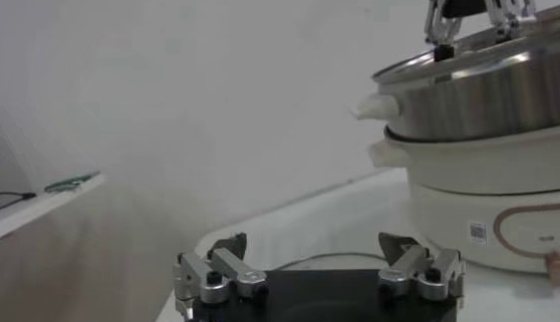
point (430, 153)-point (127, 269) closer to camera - Point (430, 153)
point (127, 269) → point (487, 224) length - 76.5 cm
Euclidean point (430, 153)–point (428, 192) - 5.5 cm
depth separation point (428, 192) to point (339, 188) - 35.0 cm
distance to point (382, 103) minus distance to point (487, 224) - 4.9 cm
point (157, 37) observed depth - 66.5 cm
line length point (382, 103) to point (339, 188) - 37.7 cm
